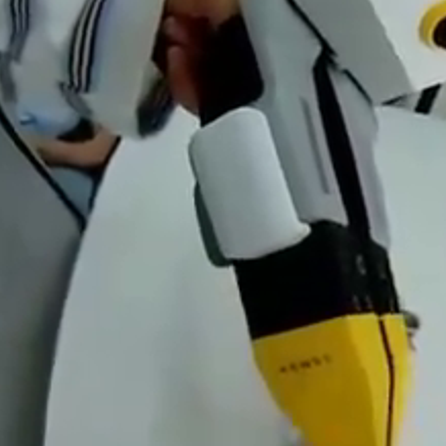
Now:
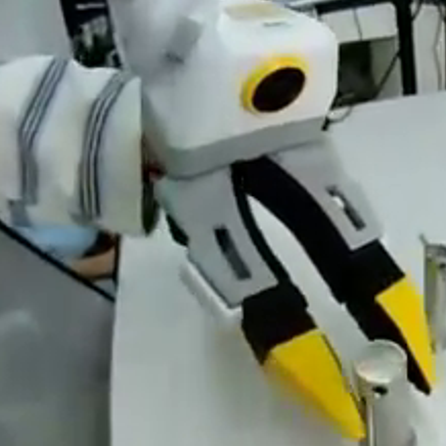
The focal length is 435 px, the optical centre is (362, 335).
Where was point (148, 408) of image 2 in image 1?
[96, 357]
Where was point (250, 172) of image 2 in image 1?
moved
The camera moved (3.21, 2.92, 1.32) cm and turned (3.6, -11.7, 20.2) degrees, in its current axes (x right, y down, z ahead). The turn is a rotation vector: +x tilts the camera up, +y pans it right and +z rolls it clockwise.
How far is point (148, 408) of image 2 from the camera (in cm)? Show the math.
In image 1: (96, 357)
Lens distortion: too large to triangulate
Depth by eye ~ 22.6 cm
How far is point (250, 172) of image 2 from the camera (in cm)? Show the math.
In image 1: it moved, so can't triangulate
Depth by eye ~ 18.3 cm
